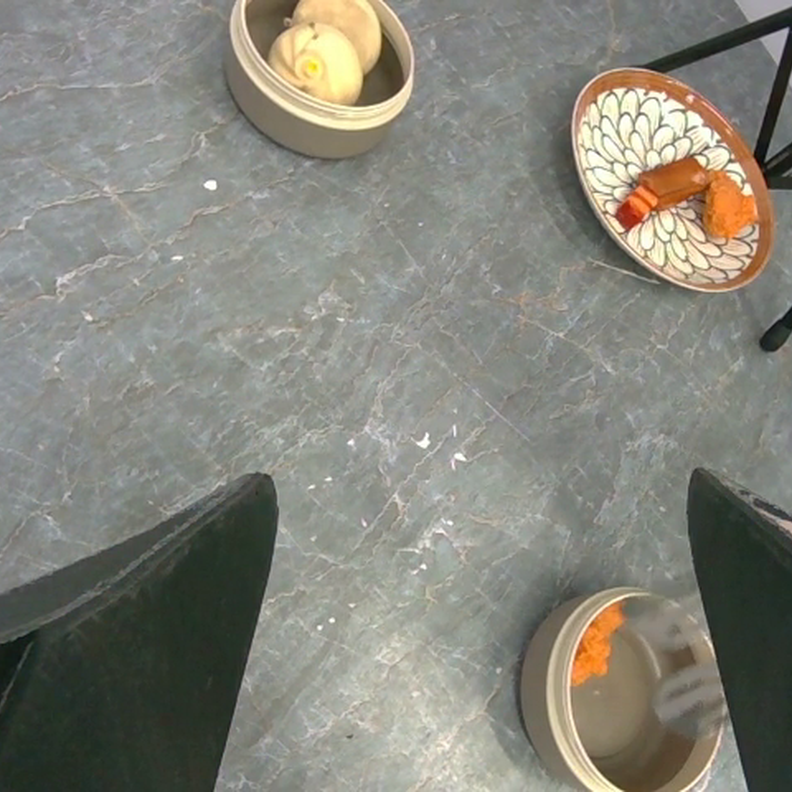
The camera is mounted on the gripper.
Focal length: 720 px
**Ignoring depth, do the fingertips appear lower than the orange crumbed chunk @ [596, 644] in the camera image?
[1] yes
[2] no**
2

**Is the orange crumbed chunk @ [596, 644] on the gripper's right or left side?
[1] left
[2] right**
2

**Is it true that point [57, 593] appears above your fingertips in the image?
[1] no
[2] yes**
1

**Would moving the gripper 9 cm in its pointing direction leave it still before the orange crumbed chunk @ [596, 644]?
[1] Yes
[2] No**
2

